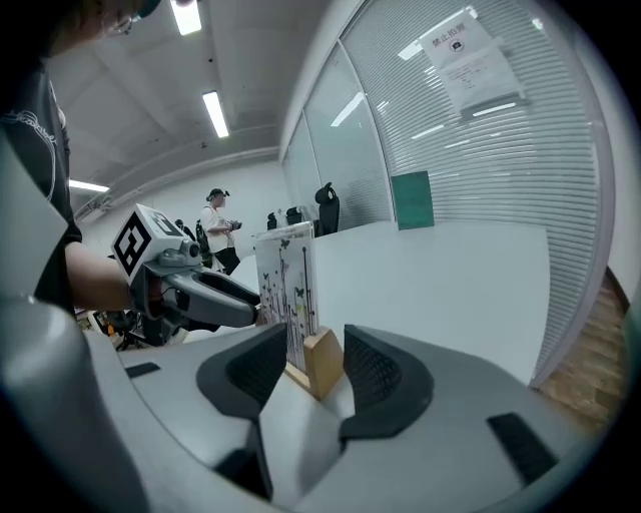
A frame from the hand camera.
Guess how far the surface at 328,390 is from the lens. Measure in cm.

~11.6 cm.

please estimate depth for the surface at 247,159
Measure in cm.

~359.6 cm.

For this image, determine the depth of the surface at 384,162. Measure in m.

~0.892 m.

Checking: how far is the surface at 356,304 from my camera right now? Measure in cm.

~24.8 cm.

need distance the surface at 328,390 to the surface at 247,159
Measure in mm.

~4833 mm.

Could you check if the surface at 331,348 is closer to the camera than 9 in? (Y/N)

Y.

